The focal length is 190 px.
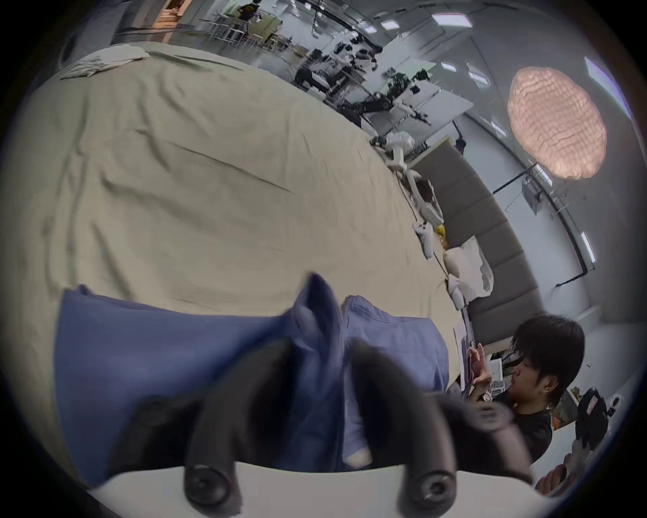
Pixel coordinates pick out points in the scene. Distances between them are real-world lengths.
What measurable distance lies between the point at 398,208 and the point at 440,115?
2.89 m

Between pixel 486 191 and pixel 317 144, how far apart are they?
0.89 m

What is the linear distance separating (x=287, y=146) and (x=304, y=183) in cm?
9.2

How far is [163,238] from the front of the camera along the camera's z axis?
0.12m

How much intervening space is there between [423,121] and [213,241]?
117.71 inches

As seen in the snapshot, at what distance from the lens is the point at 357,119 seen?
79.91 inches

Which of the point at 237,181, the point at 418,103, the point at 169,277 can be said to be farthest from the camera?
the point at 418,103

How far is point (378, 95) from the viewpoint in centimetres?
189.1

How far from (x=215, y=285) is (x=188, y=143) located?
17.7 centimetres

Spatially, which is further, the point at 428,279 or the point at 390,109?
the point at 390,109

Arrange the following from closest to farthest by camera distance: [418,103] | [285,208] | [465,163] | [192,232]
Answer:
1. [192,232]
2. [285,208]
3. [465,163]
4. [418,103]

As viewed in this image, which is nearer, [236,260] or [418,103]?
[236,260]

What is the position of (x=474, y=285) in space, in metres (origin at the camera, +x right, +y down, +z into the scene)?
(0.600, 0.102, 0.601)

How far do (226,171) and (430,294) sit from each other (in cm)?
46.6

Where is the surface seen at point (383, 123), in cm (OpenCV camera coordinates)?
(119.4, -273.7, 309.9)

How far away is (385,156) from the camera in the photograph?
811mm

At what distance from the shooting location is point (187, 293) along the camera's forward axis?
0.11 metres

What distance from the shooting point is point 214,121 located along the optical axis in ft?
0.66

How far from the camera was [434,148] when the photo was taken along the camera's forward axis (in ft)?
3.17

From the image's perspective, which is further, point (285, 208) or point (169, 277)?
point (285, 208)

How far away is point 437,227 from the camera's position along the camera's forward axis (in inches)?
30.12

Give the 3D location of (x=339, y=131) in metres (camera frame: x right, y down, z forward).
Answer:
(0.053, -0.427, 0.543)

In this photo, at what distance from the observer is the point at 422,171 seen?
1.02m
